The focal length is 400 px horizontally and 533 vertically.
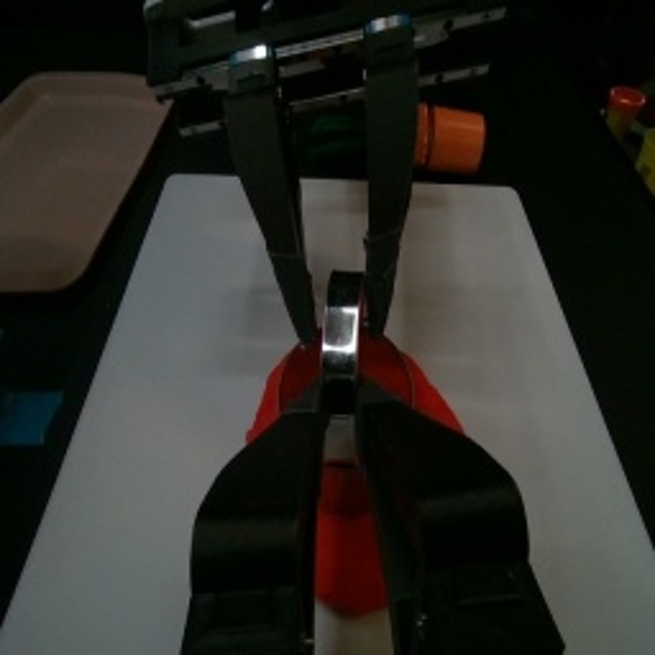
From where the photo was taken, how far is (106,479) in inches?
8.11

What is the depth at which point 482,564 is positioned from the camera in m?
0.071

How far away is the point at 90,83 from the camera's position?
39.8 cm

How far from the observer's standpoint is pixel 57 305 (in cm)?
26.4

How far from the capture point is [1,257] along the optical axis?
0.928 ft

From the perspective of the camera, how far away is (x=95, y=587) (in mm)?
180
